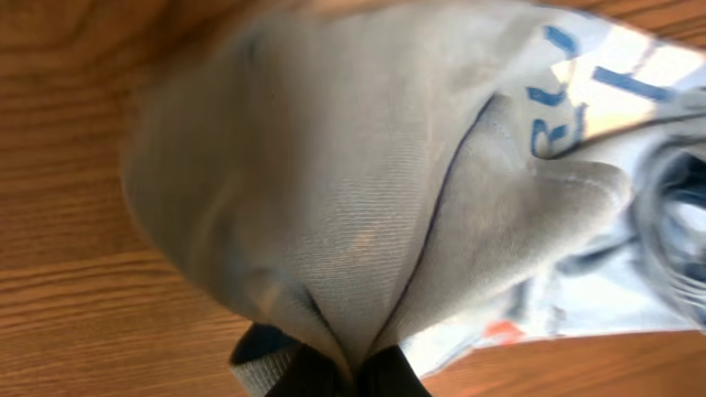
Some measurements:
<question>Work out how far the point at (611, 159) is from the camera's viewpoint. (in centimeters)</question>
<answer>It's about 19.7 centimeters away.</answer>
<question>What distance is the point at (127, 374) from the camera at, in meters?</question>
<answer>0.214 meters.</answer>
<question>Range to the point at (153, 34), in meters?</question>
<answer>The depth is 0.140 meters.</answer>
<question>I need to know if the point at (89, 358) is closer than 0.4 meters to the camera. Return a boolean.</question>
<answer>True</answer>
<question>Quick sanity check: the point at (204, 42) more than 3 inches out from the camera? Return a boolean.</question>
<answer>True</answer>
